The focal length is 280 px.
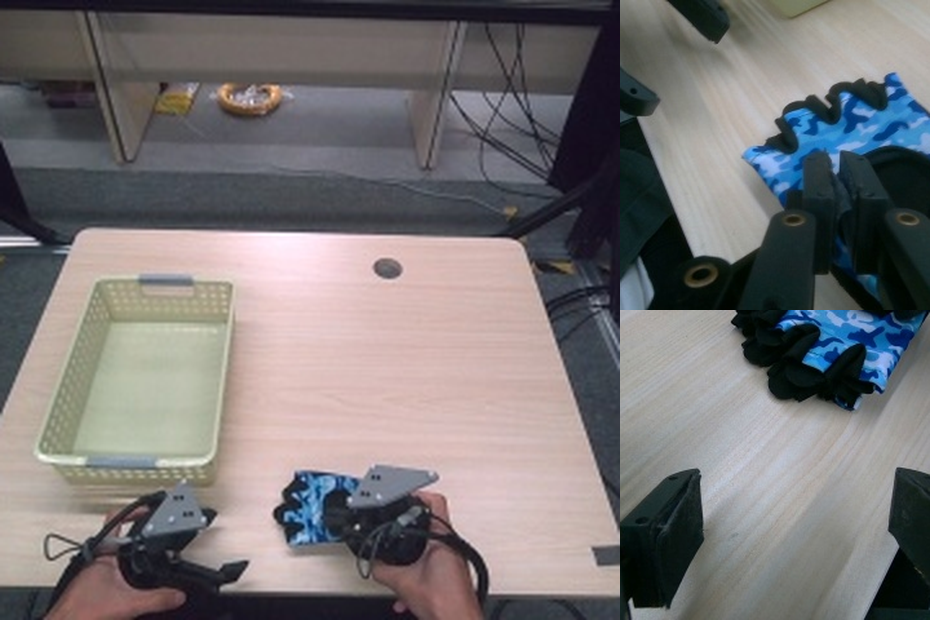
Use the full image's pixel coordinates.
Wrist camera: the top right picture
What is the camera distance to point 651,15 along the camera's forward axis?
245 millimetres

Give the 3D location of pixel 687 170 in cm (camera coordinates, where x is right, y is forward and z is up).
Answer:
(-4.8, 16.4, -0.9)

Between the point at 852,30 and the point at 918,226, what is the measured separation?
0.561 ft

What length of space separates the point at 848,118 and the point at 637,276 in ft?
0.650

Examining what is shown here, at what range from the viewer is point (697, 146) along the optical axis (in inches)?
6.73

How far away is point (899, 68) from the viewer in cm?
17.2

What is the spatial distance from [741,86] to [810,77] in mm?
45

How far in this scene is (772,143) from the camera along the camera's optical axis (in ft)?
0.444

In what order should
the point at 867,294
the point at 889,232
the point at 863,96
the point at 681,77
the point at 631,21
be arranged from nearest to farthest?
the point at 889,232 < the point at 867,294 < the point at 863,96 < the point at 681,77 < the point at 631,21

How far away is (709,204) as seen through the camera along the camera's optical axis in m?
0.151

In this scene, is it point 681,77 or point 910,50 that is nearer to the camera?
point 910,50

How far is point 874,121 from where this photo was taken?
0.129m

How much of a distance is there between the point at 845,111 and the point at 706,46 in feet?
0.431

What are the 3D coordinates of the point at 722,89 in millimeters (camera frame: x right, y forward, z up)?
(-34, 190, 43)

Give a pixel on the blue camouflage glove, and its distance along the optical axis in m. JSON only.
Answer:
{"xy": [902, 139], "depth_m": 0.121}

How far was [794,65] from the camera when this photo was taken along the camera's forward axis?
7.45 inches

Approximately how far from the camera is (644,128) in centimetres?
18.5

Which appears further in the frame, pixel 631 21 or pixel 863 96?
pixel 631 21
